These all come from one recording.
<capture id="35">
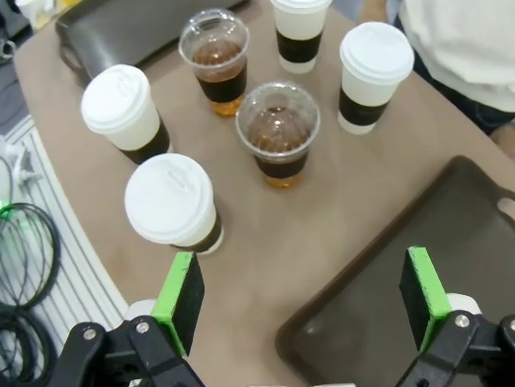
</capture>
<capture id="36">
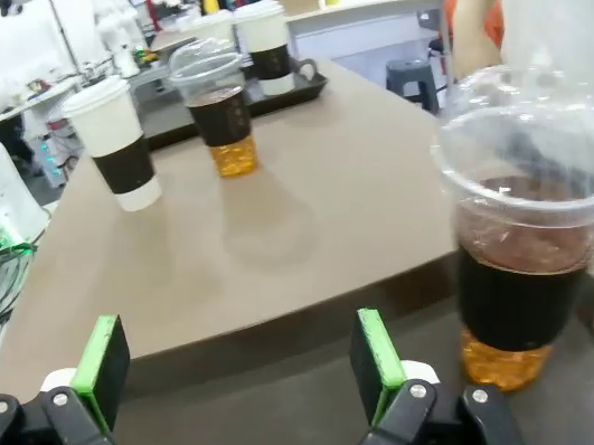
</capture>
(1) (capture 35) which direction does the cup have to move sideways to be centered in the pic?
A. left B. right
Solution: A
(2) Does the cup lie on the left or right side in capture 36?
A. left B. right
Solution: A
